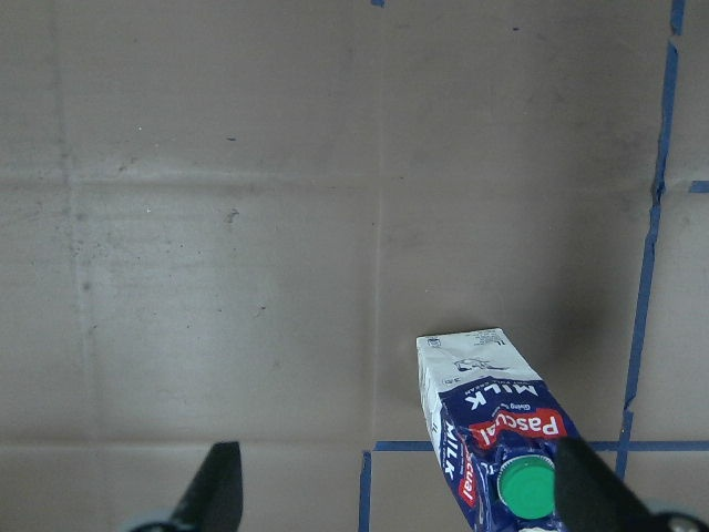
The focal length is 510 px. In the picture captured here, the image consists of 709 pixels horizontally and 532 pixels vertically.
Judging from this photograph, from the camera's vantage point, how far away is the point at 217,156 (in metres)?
0.413

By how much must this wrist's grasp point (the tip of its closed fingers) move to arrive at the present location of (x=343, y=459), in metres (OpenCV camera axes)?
(-0.026, 0.119, 0.307)

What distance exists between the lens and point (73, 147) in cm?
40.8

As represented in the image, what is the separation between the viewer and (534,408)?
0.975 feet

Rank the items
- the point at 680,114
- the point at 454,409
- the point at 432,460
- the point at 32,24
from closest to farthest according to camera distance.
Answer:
the point at 454,409
the point at 32,24
the point at 680,114
the point at 432,460

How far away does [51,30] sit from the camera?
391 millimetres

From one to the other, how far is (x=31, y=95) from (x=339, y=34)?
0.247 metres

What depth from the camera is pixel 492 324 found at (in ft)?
1.462

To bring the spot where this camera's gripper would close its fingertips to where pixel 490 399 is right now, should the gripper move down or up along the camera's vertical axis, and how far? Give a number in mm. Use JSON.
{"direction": "down", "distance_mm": 23}

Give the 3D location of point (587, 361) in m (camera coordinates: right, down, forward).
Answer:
(0.201, 0.088, 0.454)

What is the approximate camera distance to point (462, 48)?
0.401m

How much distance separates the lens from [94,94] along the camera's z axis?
401mm

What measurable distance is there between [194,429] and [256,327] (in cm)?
11.2

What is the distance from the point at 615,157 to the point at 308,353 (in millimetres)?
305

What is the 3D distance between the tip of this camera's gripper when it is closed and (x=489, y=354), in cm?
25.2

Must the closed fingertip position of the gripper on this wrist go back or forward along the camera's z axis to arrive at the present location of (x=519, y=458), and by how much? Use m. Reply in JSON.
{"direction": "forward", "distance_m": 0.111}

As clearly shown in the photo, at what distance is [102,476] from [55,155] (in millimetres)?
286

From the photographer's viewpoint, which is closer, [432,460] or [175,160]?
[175,160]

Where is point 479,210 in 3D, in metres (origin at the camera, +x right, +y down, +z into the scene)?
(0.098, -0.044, 0.426)

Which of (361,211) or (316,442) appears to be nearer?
(361,211)

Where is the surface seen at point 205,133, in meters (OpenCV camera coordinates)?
(-0.124, -0.103, 0.409)

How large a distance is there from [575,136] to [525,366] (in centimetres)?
19.3

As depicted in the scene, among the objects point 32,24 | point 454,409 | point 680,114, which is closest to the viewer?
point 454,409

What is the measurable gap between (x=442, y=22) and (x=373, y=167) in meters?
0.123

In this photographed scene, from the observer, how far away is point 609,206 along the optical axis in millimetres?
428

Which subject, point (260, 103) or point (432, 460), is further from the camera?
point (432, 460)

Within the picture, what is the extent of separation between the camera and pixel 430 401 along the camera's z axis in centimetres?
36.9
